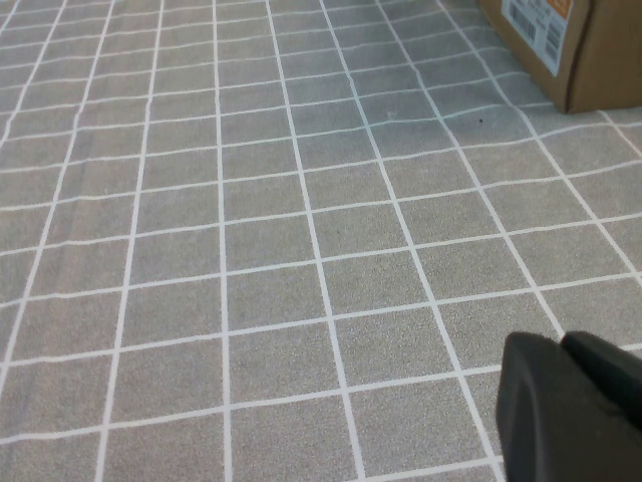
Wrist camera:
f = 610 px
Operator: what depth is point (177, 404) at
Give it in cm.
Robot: About 24.8 cm
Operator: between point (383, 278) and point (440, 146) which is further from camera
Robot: Point (440, 146)
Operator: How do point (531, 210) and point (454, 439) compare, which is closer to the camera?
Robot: Point (454, 439)
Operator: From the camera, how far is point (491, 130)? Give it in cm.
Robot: About 37.6 cm
